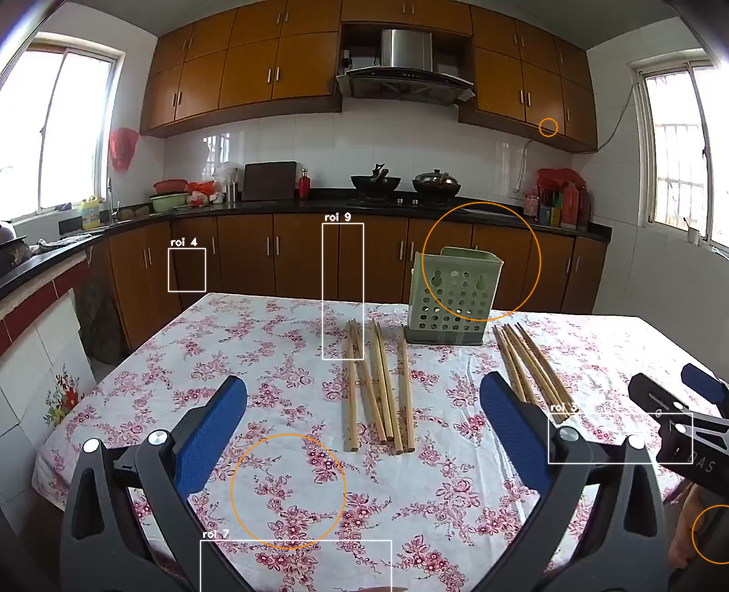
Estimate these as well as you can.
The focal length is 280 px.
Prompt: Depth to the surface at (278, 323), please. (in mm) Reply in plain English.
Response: About 462 millimeters from the camera.

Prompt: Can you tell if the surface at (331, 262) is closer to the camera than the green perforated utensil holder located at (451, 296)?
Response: no

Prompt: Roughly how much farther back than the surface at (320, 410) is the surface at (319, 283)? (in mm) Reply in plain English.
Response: Looks like 1335 millimeters.

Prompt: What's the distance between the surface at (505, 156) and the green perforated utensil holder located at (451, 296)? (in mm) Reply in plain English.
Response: Roughly 2048 millimeters.

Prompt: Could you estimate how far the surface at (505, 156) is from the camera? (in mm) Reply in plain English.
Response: I'd say 1814 millimeters.

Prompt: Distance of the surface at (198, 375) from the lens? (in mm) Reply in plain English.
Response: Close to 305 millimeters.

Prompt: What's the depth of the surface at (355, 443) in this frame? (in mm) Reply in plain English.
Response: 237 millimeters from the camera.

